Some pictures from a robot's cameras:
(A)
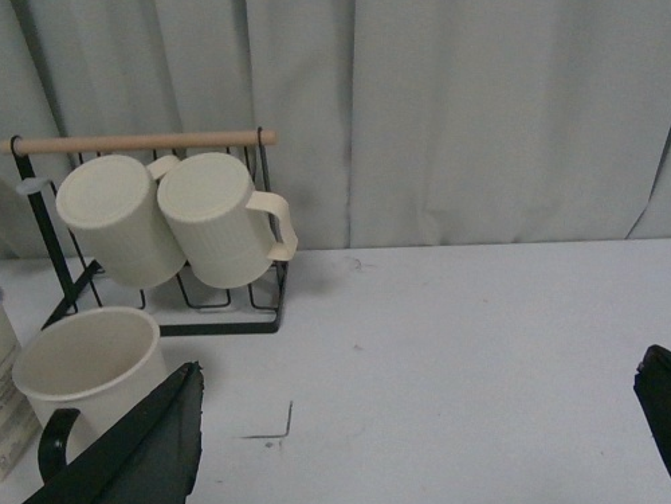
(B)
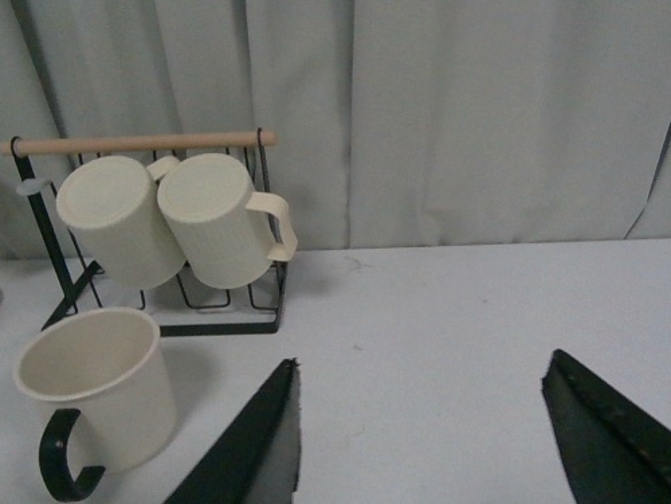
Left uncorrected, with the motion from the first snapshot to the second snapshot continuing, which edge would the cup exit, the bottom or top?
Bottom.
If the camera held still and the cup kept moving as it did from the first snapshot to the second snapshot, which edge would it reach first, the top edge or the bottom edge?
The bottom edge.
